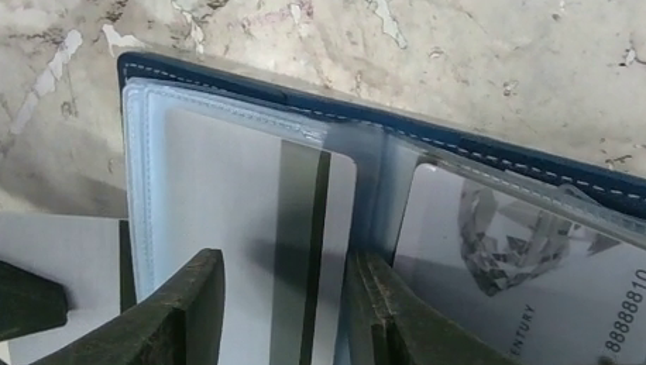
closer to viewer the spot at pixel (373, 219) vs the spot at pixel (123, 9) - the spot at pixel (373, 219)
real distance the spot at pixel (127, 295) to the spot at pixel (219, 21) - 0.089m
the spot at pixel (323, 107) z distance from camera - 0.147m
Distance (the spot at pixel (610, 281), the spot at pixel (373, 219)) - 0.052m
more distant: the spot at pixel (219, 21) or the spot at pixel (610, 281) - the spot at pixel (219, 21)
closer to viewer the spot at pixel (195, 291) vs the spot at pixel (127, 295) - the spot at pixel (195, 291)
